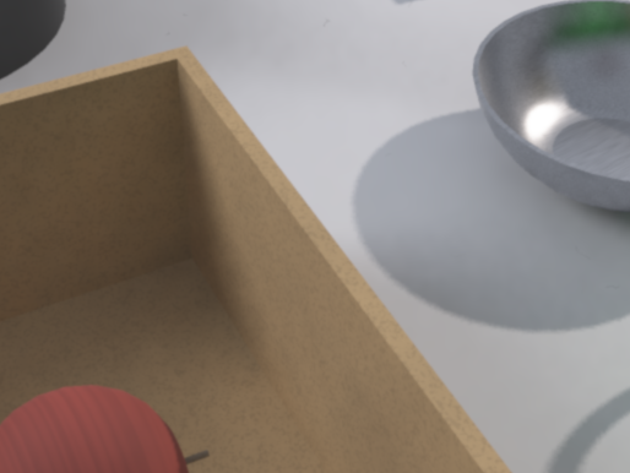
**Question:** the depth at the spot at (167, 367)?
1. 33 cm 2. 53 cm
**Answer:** 2

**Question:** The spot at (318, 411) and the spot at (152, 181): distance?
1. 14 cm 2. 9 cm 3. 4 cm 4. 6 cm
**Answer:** 1

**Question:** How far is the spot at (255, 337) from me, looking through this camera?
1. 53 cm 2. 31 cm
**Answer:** 1

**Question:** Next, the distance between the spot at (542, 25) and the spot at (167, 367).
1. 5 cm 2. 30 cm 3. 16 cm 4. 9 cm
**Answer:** 2

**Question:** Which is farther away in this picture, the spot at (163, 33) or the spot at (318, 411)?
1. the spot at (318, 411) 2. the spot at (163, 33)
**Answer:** 2

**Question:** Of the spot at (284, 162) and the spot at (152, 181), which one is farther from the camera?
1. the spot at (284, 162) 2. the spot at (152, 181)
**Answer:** 1

